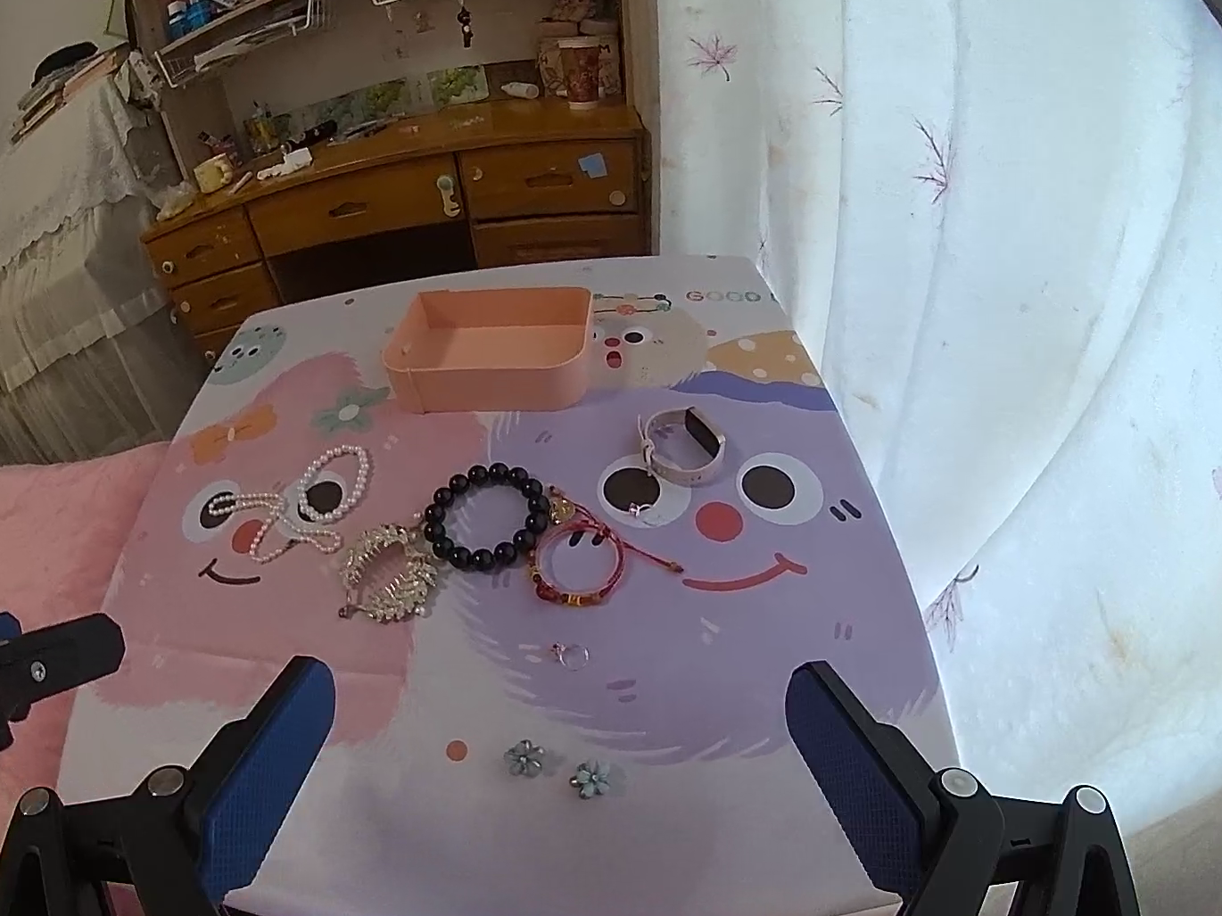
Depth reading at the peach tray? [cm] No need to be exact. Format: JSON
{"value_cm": 52}

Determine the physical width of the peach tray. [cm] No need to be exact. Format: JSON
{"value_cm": 19}

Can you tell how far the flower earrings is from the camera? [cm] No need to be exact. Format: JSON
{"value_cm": 28}

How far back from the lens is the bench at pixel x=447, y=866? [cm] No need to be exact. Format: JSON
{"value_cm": 26}

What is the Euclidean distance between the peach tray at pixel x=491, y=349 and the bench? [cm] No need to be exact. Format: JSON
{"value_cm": 44}

